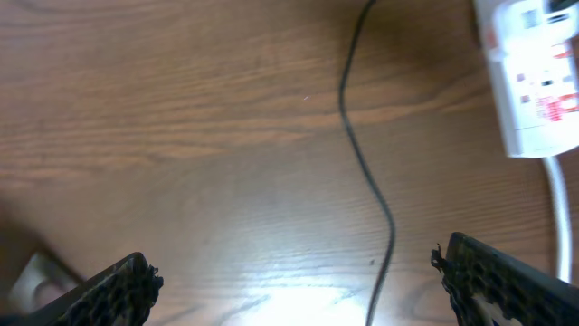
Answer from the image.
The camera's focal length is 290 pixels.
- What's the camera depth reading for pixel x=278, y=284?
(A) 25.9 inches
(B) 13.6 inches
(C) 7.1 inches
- B
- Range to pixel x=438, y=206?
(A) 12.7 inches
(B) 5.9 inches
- A
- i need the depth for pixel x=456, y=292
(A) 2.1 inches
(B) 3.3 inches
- B
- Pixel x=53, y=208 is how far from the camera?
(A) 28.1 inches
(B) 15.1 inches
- B
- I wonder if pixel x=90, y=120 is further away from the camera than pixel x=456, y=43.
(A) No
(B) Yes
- B
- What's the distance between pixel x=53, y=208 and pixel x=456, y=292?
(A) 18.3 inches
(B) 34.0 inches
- A
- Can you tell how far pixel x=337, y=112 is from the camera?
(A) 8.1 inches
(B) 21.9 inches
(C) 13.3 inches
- C
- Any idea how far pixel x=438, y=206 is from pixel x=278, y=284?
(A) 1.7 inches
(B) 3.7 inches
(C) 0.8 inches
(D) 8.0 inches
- D
